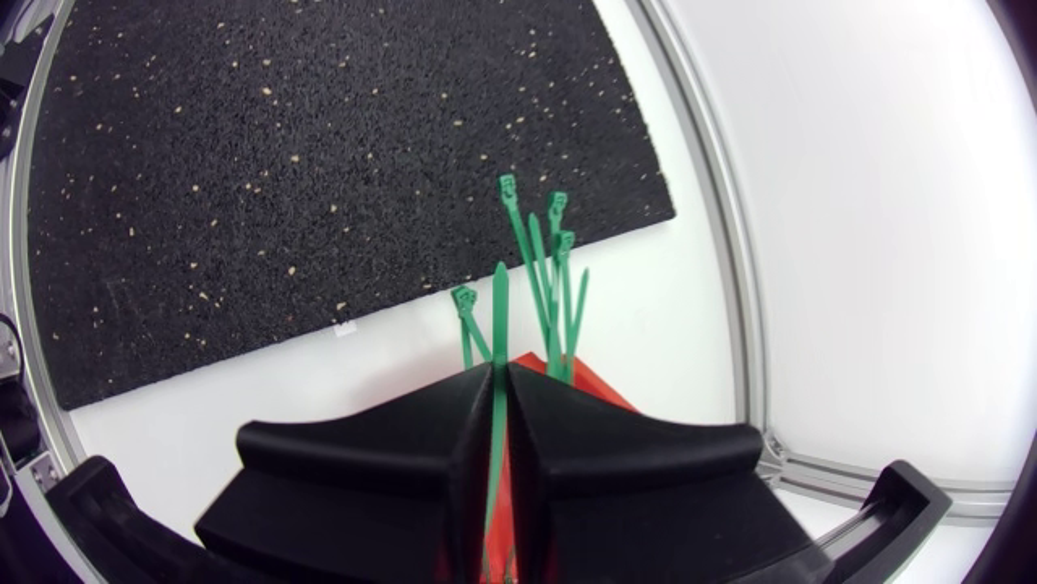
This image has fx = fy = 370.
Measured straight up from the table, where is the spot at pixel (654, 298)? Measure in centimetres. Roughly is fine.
0 cm
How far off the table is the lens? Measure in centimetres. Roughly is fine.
24 cm
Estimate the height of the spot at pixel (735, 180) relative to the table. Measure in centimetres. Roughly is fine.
3 cm
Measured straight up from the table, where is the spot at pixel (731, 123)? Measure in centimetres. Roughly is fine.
4 cm
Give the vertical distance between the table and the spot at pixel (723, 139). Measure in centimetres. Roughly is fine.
4 cm
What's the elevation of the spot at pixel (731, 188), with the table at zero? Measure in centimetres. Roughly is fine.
4 cm
